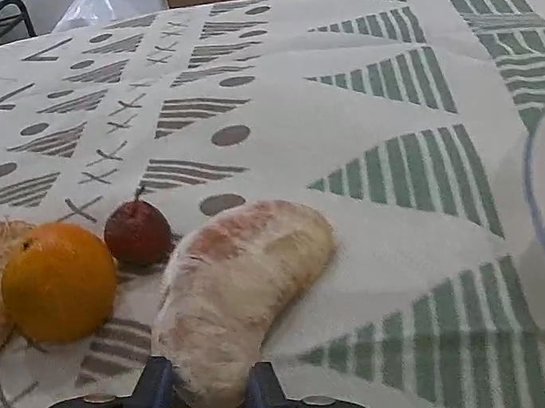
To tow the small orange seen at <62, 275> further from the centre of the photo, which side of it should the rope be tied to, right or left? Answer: left
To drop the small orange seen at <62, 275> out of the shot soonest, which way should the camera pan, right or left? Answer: right
